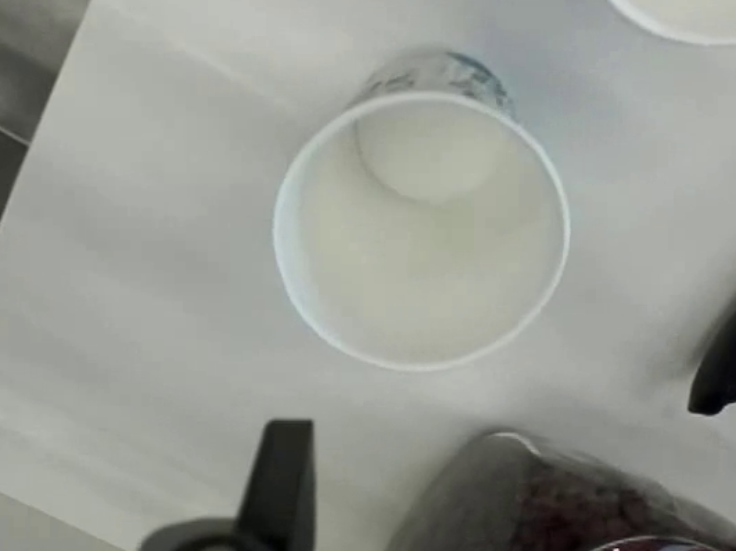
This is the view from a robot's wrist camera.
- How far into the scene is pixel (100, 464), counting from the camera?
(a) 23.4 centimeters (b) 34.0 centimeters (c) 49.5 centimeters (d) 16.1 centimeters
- c
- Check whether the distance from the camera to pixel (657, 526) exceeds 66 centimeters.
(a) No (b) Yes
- a
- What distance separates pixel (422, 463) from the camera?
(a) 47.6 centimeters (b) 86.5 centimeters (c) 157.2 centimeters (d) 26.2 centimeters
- a
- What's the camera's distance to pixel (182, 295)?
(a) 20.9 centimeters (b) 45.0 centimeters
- b
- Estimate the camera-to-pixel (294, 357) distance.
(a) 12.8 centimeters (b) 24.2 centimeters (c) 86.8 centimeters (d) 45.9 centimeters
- d
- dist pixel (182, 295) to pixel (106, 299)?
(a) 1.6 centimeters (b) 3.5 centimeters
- b
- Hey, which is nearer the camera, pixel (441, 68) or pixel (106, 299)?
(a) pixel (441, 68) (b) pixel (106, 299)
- a
